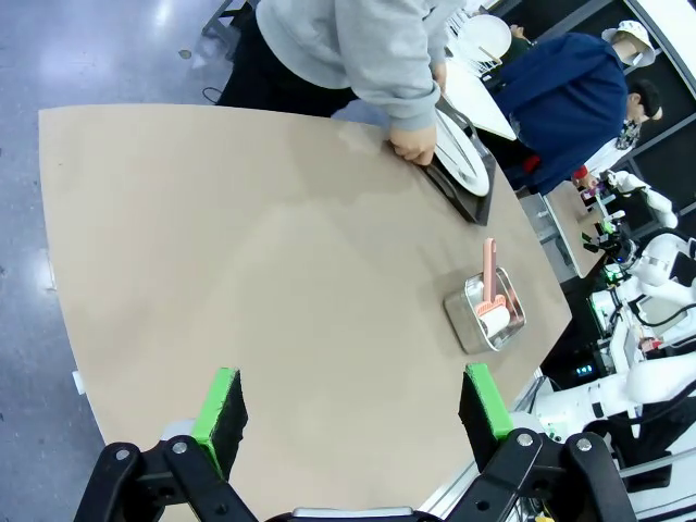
Of the surface at (145, 215) and the tray at pixel (476, 210), the one with the larger depth is the tray at pixel (476, 210).
Relative to the camera, the surface at (356, 187) sits at a depth of six hundred seventeen millimetres.
The range from the camera to the surface at (175, 146) is four hundred twenty-seven millimetres.
As for the surface at (194, 358) and the surface at (356, 374), the farther away is the surface at (356, 374).
The camera is separated from the surface at (174, 189) by four hundred six millimetres.
